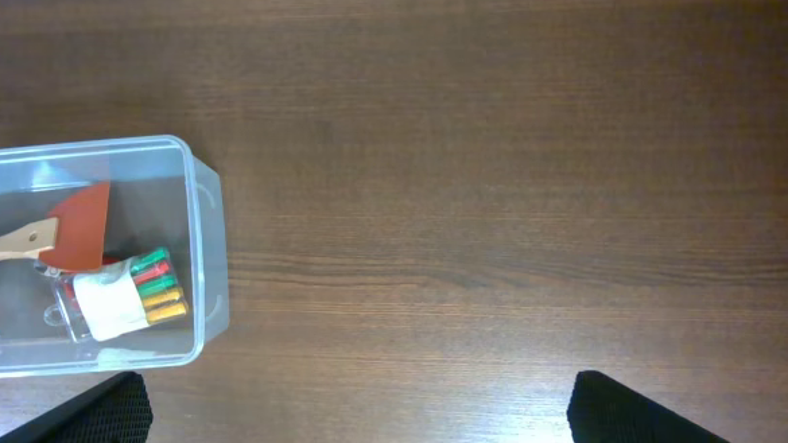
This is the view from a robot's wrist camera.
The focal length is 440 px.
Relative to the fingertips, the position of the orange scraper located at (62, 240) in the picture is higher.
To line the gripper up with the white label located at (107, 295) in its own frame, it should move 9.0 in left and 5.8 in down.
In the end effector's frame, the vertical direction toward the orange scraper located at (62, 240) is down.
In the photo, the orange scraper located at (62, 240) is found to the left of the gripper.
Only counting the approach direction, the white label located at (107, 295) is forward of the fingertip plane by 10.5 in.
